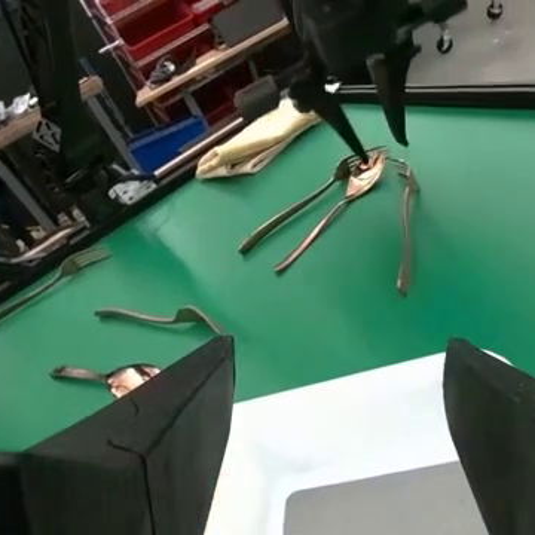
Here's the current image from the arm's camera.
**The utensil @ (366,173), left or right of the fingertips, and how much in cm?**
5.7 to the right

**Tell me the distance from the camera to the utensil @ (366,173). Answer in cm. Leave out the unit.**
45.3

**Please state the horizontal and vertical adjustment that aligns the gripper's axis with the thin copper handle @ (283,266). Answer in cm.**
2.0 to the left and 8.3 down

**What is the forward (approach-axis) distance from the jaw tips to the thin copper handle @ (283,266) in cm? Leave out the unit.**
28.3

